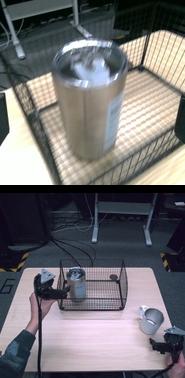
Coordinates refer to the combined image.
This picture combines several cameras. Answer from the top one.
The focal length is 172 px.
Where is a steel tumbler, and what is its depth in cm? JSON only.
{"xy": [90, 98], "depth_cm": 17.6}
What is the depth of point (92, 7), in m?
2.361
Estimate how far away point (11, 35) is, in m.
2.016
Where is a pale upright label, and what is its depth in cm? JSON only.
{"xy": [113, 120], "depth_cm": 21.9}
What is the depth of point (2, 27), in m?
1.860
